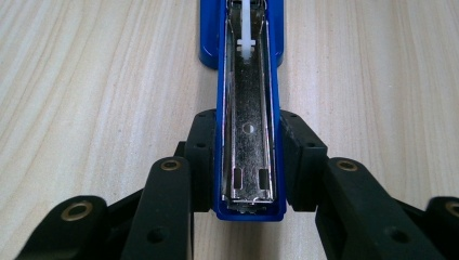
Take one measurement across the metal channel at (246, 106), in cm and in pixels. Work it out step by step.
Actual span ≈ 1.8 cm
Edges: (225, 106), (271, 106)
Apparent span = 271 − 225 = 46 px
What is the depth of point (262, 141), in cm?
8.9
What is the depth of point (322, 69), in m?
0.142
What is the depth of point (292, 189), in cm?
7.9
